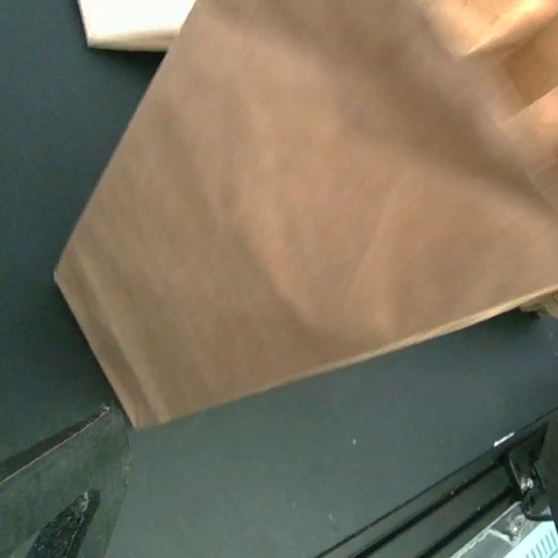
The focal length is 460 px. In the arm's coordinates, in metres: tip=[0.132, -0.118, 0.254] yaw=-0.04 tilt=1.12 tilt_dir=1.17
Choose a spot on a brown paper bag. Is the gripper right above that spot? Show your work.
Brown paper bag: pixel (336, 186)
Where the gripper would land: (87, 514)
Gap right in the image ≈ -0.001 m
Gap up in the image ≈ 0.071 m
Image right, in the arm's axes = (cos(yaw), sin(yaw)) = (cos(-0.04), sin(-0.04)) = (0.999, -0.040)
Image up, in the arm's axes = (-sin(yaw), cos(yaw)) = (0.040, 0.999)
Move = gap right × image right + gap up × image up = -0.001 × (0.999, -0.040) + 0.071 × (0.040, 0.999) = (0.002, 0.071) m
Target = tip + move = (0.132, -0.118) + (0.002, 0.071) = (0.134, -0.047) m
Length of the move = √(0.002² + 0.071²) = 0.071 m
Lined up (within 0.02 m)? 0.071 ≥ 0.02, so no
